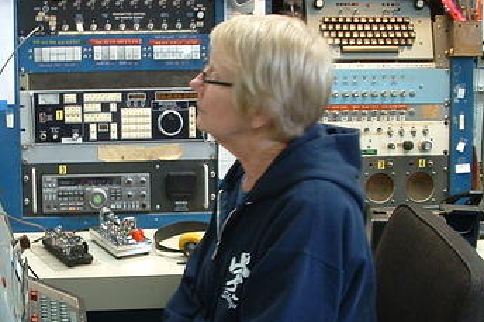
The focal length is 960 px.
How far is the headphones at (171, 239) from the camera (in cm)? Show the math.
Opposite edges: (153, 234), (206, 229)
Actual size ≈ 15.1 cm
Apparent size = √((206 − 153)² + (234 − 229)²) = 53 px
Distance from the camera = focal length × actual size ÷ apparent size = 960 × 15.1 ÷ 53 = 273.5 cm
